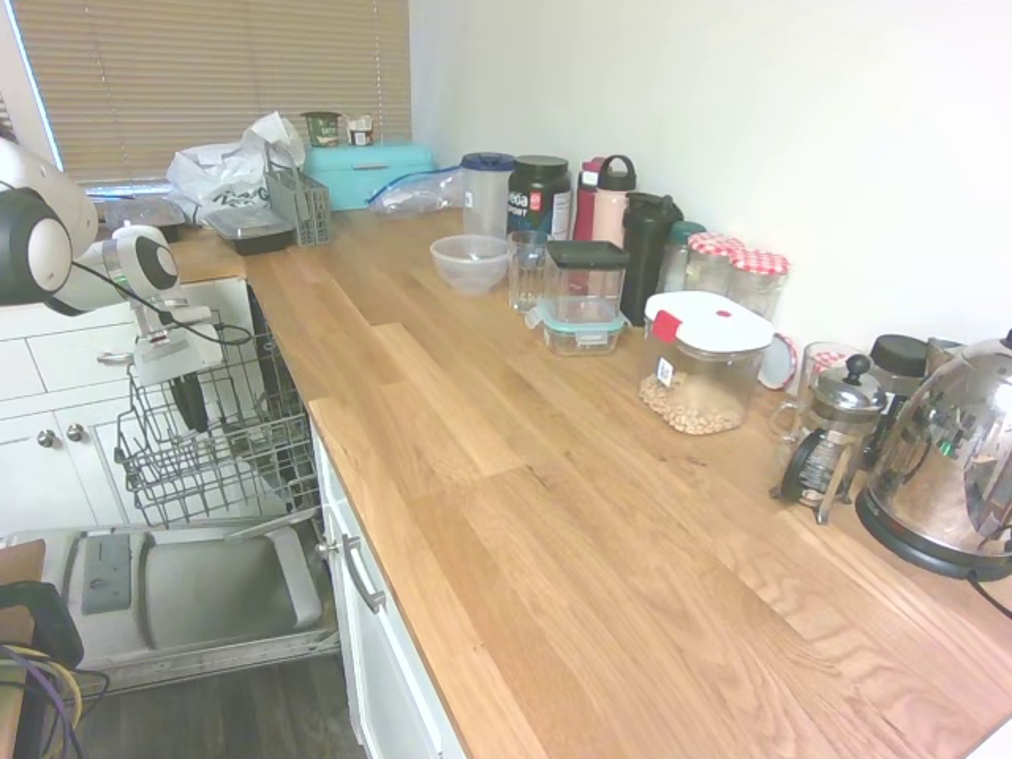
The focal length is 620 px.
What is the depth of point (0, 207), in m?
0.541
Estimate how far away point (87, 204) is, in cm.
72.5
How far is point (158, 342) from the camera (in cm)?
101.8
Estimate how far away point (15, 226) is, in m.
0.541
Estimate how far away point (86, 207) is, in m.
0.719
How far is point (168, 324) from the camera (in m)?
0.987
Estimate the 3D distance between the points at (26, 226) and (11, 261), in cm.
3.4
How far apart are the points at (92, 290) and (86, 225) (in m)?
0.227
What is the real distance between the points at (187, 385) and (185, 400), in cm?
2.9
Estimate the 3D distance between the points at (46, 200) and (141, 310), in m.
0.374
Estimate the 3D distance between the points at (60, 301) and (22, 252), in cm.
42.1
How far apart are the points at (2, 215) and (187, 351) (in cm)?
47.9
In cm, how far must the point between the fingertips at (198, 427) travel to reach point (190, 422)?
1.5
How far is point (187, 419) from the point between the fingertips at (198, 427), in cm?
2.2
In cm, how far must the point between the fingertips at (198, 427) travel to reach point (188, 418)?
2.2
